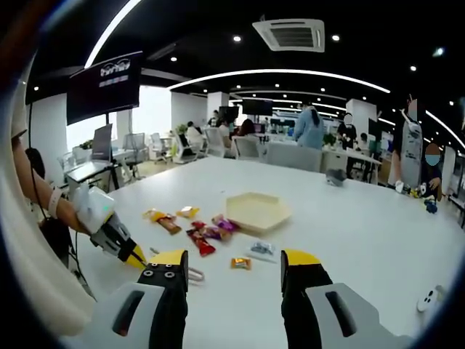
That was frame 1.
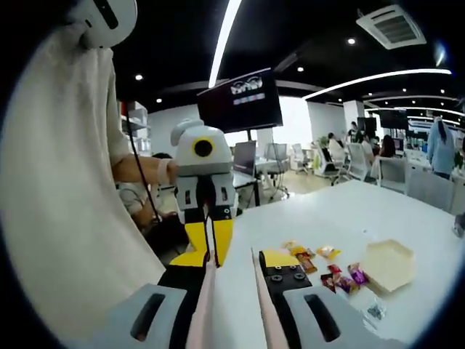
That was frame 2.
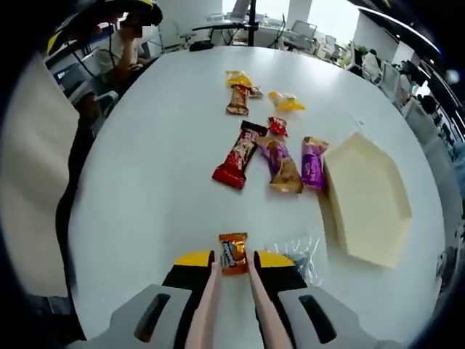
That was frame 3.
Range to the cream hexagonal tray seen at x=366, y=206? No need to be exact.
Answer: 0.16 m.
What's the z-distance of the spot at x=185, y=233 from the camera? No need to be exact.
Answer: 0.15 m.
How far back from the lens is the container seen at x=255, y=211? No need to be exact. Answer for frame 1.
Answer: It's roughly 0.50 m from the lens.
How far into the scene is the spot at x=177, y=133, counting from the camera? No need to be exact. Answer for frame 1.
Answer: Roughly 2.47 m from the viewpoint.
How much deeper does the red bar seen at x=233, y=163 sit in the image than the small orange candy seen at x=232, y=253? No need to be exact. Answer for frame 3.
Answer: That's about 0.04 m.
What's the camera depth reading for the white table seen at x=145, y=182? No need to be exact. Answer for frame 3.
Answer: Roughly 0.17 m.
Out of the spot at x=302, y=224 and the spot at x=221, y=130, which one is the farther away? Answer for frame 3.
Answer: The spot at x=221, y=130 is further away.
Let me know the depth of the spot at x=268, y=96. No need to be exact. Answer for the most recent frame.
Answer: Its depth is about 0.26 m.
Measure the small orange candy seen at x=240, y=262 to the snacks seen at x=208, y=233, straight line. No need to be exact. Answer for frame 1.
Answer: I'd say 0.12 m.
